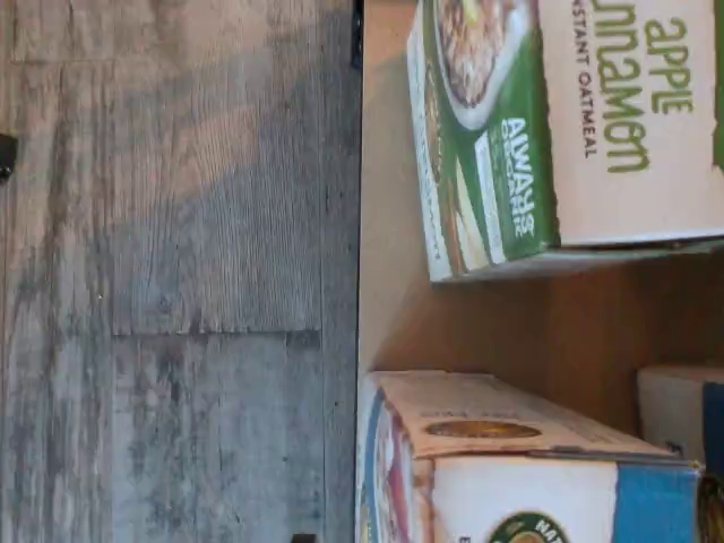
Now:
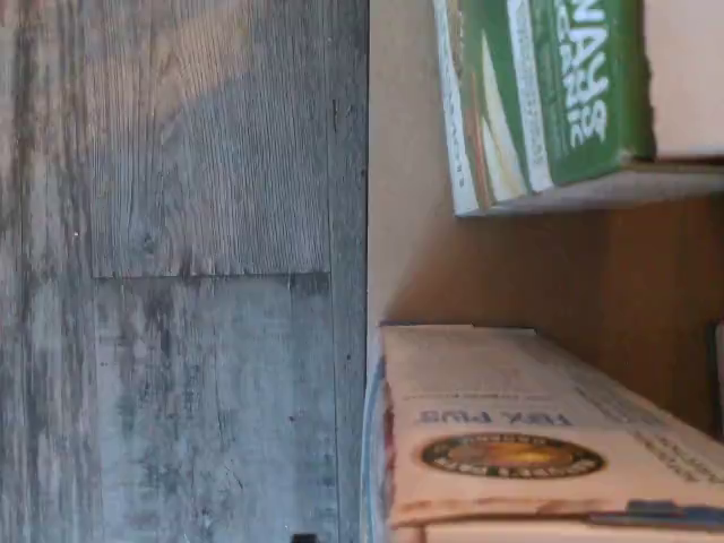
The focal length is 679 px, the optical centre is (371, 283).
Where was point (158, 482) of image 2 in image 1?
[164, 518]
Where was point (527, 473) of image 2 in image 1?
[493, 436]
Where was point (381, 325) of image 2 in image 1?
[371, 371]
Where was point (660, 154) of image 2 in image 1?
[562, 244]
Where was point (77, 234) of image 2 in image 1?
[101, 297]
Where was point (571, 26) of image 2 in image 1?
[514, 171]
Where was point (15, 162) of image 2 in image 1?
[47, 234]
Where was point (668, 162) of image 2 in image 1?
[567, 248]
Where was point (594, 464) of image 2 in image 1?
[534, 433]
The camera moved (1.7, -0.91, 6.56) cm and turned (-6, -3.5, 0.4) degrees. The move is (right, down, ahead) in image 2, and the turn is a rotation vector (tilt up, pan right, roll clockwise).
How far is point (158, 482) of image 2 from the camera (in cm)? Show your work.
Match in image 1: (164, 518)
Lens distortion: small
With the camera's turn undone = (164, 518) rotated by (6, 3.5, -0.4) degrees = (215, 439)
Disparity in x = 215 - 158 = 57 px
Pixels from centre = 215 - 371 = -156 px
Depth = (focal length * move right - pixels from centre * move ahead) / disparity = (679 * 1.7 - (-156) * 6.56) / 57 = (1154.3 - (-1023.36)) / 57 = 2177.66 / 57 = 38.2 cm
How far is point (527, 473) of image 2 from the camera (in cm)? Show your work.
Match in image 1: (493, 436)
Lens distortion: small
With the camera's turn undone = (493, 436) rotated by (6, 3.5, -0.4) degrees = (535, 363)
Disparity in y = 363 - 473 = -110 px
Pixels from centre = 363 - 283 = 80 px
Depth = (focal length * move down - pixels from centre * move ahead) / disparity = (679 * (-0.91) - 80 * 6.56) / (-110) = (-617.89 - 524.8) / (-110) = -1142.69 / (-110) = 10.4 cm
